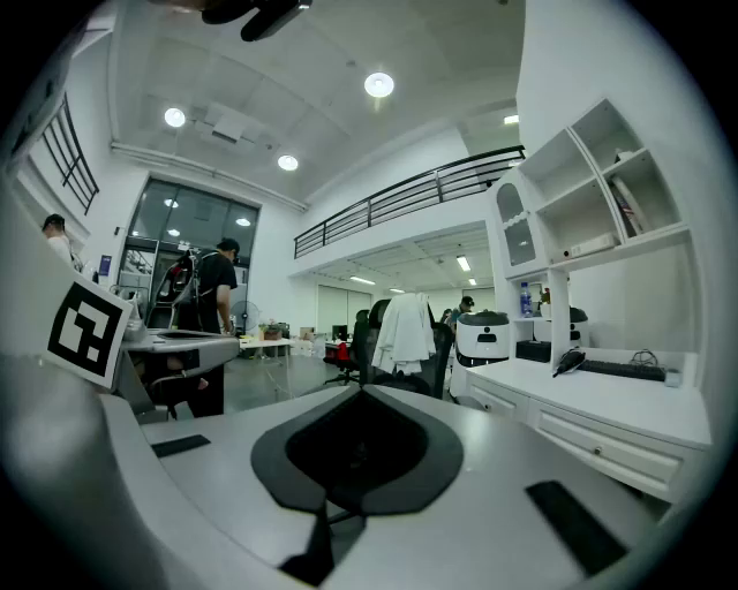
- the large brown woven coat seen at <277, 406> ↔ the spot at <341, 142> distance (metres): Not in the image.
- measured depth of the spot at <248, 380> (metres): 2.28
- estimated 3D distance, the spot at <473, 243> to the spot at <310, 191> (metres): 4.76
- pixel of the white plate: Not visible.
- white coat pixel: <404, 328>
